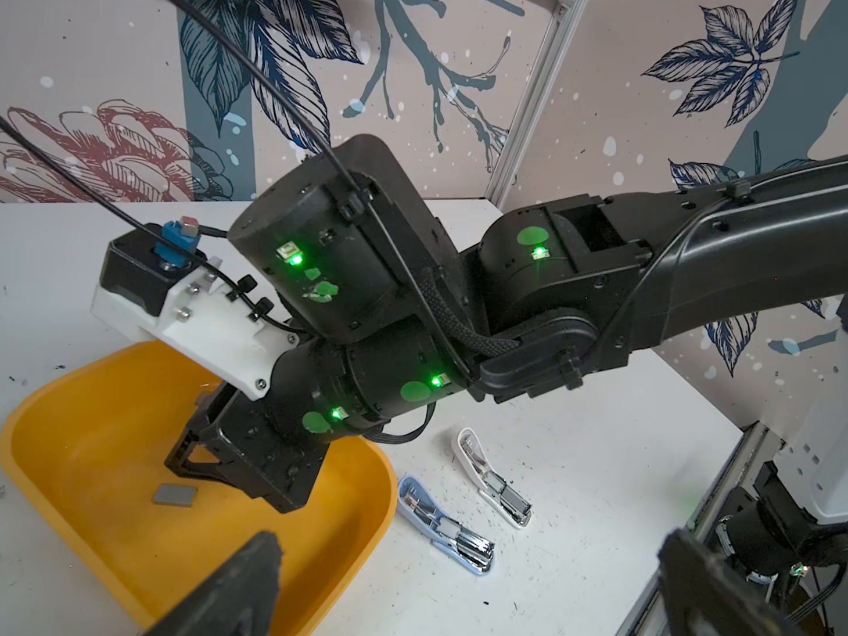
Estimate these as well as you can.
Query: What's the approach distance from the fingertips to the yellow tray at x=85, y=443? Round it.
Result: The yellow tray at x=85, y=443 is 0.18 m ahead.
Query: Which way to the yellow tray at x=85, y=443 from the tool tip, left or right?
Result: Left, judging by the image.
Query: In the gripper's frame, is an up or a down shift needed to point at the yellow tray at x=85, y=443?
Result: You'd move down.
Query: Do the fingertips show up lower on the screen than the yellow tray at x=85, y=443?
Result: Yes.
